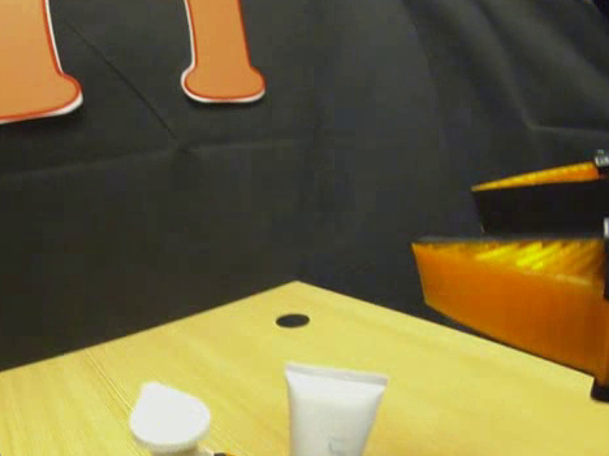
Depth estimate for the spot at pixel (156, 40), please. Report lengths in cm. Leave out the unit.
55.1
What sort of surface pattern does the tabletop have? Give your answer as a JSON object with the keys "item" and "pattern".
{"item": "tabletop", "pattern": "wood grain"}
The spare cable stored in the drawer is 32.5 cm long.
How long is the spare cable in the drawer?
The spare cable in the drawer is 32.5 cm long.
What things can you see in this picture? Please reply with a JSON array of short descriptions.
["wooden tabletop", "white tube", "white rounded object", "orange and black gripper fingers", "dark cloth backdrop", "orange shapes with white edging"]
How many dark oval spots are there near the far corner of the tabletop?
Just one
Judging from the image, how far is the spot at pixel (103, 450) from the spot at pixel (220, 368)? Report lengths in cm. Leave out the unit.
21.6
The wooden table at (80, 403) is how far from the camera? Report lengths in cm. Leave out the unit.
42.0
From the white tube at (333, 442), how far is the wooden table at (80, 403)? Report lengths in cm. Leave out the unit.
37.0
